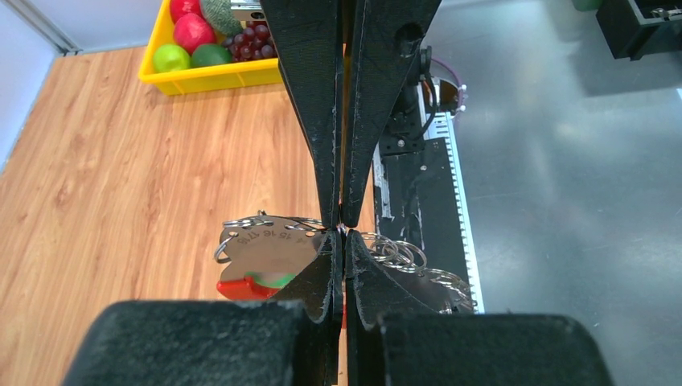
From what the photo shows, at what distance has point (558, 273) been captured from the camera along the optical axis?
441 millimetres

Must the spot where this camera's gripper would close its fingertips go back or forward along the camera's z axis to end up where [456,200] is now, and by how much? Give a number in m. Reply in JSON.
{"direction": "forward", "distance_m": 0.350}

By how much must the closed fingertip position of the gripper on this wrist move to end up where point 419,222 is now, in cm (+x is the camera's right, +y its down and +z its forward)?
(10.4, 1.9, 34.4)

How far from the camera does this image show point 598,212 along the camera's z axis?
0.465m

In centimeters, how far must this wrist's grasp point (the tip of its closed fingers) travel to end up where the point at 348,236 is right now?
1.4

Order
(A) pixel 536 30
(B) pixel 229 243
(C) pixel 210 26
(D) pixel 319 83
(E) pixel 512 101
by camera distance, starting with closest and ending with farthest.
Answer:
(D) pixel 319 83, (B) pixel 229 243, (E) pixel 512 101, (A) pixel 536 30, (C) pixel 210 26

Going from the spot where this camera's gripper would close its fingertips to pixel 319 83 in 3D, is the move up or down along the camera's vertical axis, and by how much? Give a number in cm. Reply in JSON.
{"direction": "up", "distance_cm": 5.0}

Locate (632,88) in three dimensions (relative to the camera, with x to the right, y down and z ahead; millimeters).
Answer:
(446, -168, 537)

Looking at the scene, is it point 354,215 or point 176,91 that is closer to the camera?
point 354,215

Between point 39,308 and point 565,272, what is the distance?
757 millimetres

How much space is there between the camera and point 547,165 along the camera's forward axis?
1.657 feet

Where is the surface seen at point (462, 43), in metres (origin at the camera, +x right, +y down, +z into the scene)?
(0.210, -0.279, 0.629)

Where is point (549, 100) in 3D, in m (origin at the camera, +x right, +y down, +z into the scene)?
(0.323, -0.152, 0.550)

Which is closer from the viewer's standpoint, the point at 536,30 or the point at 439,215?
the point at 439,215

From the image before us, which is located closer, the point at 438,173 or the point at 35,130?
the point at 438,173

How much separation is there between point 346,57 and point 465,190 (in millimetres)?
443

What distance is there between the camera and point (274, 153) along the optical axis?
1.913 feet

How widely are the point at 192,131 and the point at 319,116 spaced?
0.597 meters

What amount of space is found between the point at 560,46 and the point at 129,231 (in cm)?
78.7

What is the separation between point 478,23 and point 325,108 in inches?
26.05

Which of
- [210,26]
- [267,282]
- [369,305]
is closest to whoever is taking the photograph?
[369,305]

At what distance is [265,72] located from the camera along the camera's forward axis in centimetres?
61.7

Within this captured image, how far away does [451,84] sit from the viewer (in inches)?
23.13

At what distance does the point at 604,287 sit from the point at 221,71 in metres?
0.655

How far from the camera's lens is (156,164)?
2.002 feet

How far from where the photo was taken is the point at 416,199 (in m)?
0.510

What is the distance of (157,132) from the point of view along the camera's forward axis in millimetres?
642
